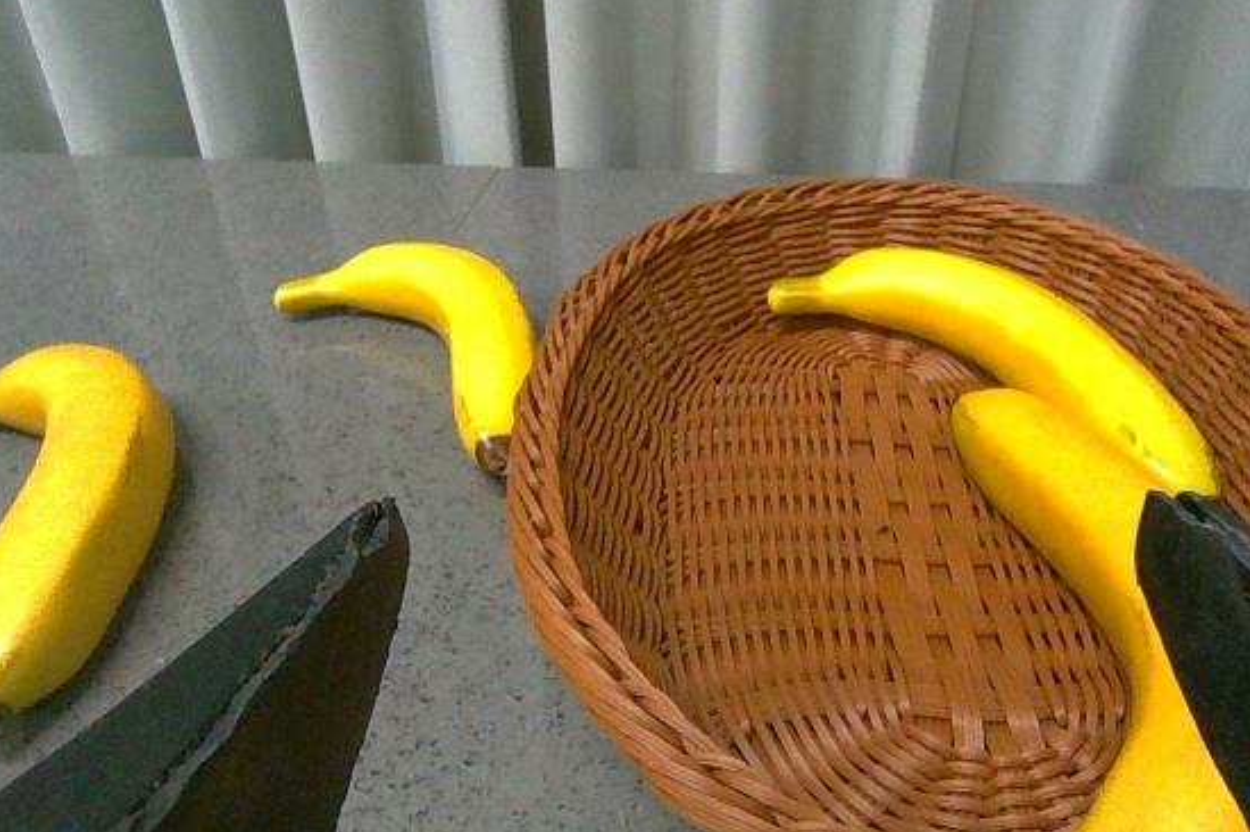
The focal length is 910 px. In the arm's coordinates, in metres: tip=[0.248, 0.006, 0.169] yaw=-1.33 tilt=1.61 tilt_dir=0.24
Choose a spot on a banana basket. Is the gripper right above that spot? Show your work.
Banana basket: at (830, 655)
Spot straight below the gripper: below the image
Error right in the image ≈ 0.035 m
Error up in the image ≈ 0.110 m
Image right, in the arm's axes = (cos(yaw), sin(yaw)) = (cos(-1.33), sin(-1.33)) = (0.238, -0.971)
Image up, in the arm's axes = (-sin(yaw), cos(yaw)) = (0.971, 0.238)
Move = error right · image right + error up · image up = 0.035 · (0.238, -0.971) + 0.110 · (0.971, 0.238) = (0.115, -0.008) m
Goal = tip + move = (0.248, 0.006) + (0.115, -0.008) = (0.363, -0.002) m
Length of the move = √(0.115² + (-0.008)²) = 0.115 m
Lined up (within 0.02 m)? 0.115 ≥ 0.02, so no
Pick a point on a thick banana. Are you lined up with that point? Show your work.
Thick banana: at (996, 317)
Spot straight below the gripper: below the image
Error right in the image ≈ 0.121 m
Error up in the image ≈ 0.246 m
Image right, in the arm's axes = (cos(yaw), sin(yaw)) = (cos(-1.33), sin(-1.33)) = (0.238, -0.971)
Image up, in the arm's axes = (-sin(yaw), cos(yaw)) = (0.971, 0.238)
Move = error right · image right + error up · image up = 0.121 · (0.238, -0.971) + 0.246 · (0.971, 0.238) = (0.268, -0.059) m
Goal = tip + move = (0.248, 0.006) + (0.268, -0.059) = (0.516, -0.053) m
Length of the move = √(0.268² + (-0.059)²) = 0.274 m
Lined up (within 0.02 m)? 0.274 ≥ 0.02, so no
